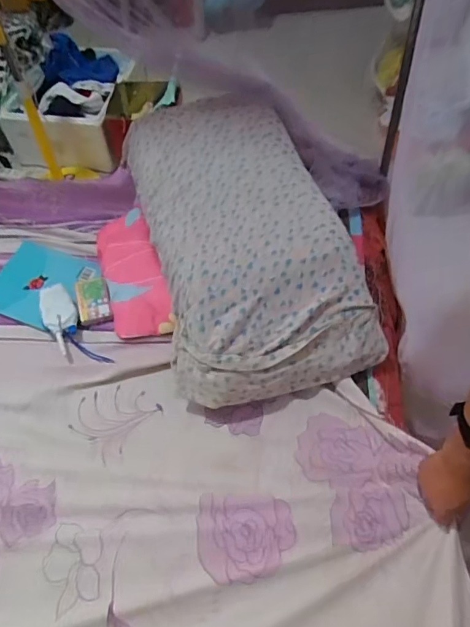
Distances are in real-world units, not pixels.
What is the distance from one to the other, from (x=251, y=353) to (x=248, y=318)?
0.183 feet

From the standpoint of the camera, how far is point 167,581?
0.652m

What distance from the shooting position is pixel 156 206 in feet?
2.855

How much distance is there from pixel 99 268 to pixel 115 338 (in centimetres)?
16.9

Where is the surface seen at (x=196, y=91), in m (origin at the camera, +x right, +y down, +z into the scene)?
(-0.080, -0.467, 1.001)

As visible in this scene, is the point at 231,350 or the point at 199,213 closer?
the point at 231,350

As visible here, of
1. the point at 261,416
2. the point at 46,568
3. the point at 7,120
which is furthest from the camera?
the point at 7,120

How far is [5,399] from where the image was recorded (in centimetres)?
84.7

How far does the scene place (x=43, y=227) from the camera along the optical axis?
1062 mm

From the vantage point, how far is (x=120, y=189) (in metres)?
1.100

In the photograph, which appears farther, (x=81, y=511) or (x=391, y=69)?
(x=391, y=69)

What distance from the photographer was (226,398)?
0.766m

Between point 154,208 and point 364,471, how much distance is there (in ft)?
1.872

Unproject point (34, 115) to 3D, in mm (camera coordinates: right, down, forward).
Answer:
(-744, -735, 1765)

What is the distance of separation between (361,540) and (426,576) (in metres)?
0.089

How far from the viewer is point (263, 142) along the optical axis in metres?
0.924

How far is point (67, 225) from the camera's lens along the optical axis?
1080 mm

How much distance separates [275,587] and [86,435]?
1.255 ft

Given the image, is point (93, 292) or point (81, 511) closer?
point (81, 511)

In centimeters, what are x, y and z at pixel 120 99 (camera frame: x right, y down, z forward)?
(-46.9, -87.6, 195.5)

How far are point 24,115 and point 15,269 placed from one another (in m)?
1.092

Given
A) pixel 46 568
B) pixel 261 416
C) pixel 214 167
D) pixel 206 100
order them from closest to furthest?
pixel 46 568, pixel 261 416, pixel 214 167, pixel 206 100
